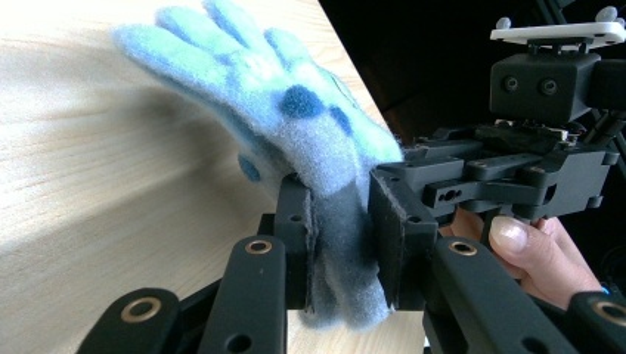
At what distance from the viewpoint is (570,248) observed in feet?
0.62

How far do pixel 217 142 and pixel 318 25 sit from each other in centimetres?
24.7

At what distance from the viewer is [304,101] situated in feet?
0.29

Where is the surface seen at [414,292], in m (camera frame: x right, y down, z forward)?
(0.023, 0.026, 0.072)

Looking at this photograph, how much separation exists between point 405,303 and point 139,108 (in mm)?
125

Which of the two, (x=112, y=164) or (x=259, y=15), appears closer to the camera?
(x=112, y=164)

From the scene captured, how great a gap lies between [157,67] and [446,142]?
0.15m

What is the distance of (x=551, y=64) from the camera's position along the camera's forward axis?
159mm

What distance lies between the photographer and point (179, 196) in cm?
13.1

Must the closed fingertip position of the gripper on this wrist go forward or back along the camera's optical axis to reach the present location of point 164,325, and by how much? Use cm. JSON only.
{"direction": "back", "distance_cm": 6.3}

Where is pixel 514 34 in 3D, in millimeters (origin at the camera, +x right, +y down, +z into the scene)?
(111, -79, 175)

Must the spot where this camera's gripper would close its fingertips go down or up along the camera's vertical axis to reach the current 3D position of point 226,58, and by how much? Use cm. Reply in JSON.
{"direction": "up", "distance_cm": 4.0}

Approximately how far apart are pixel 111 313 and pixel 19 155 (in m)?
0.07

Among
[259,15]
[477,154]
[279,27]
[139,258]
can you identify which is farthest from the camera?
[279,27]

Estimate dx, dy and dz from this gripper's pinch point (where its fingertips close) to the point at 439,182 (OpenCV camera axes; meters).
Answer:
(0.041, -0.005, 0.015)

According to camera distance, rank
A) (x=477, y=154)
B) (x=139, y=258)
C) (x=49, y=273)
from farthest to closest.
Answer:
(x=477, y=154) > (x=139, y=258) > (x=49, y=273)

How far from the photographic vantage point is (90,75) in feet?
0.40

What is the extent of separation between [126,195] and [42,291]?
0.124 feet

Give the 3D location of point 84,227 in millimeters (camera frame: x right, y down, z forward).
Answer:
(-72, 16, 100)

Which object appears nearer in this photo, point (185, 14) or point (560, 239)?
point (185, 14)

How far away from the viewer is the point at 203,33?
0.09 meters

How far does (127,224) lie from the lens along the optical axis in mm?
111

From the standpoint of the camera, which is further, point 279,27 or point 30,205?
point 279,27

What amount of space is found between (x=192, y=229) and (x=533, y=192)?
0.14 m

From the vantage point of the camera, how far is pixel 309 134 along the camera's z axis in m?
0.09

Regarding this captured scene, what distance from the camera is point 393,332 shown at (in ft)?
0.72

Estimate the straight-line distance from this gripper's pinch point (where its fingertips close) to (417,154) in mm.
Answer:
56
